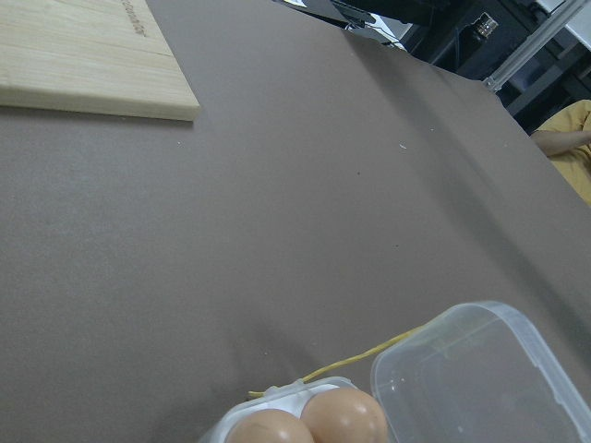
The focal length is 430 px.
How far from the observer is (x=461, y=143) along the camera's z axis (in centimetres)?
73.5

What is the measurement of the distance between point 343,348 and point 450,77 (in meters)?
0.85

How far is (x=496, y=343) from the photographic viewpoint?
0.637 ft

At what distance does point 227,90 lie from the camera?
0.43 m

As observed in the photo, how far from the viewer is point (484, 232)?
566mm

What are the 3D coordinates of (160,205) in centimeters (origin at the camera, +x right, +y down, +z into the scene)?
(-9.4, -1.3, 29.7)

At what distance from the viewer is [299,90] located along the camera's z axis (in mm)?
519

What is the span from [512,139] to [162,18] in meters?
0.79

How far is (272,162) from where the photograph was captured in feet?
1.31

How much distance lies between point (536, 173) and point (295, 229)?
741 mm

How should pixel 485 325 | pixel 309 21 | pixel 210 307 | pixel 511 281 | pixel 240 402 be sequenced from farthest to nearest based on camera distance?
pixel 309 21 > pixel 511 281 > pixel 210 307 > pixel 240 402 > pixel 485 325

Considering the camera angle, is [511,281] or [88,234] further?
[511,281]

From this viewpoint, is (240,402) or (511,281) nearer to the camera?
(240,402)

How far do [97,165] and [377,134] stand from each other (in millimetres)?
376

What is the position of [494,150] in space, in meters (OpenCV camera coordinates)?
(0.379, -0.140, 0.820)

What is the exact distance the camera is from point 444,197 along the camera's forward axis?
22.23 inches

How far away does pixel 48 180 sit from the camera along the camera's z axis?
26.1cm

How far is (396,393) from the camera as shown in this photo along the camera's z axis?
9.42 inches

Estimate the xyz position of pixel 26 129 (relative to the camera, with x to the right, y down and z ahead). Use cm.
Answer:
(-17.2, -6.0, 27.4)

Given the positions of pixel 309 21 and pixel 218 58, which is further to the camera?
pixel 309 21

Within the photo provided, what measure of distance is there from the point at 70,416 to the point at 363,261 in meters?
0.26

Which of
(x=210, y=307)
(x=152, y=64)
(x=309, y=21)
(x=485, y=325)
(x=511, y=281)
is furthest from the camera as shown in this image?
(x=309, y=21)

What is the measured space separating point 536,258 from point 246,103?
46.3 cm
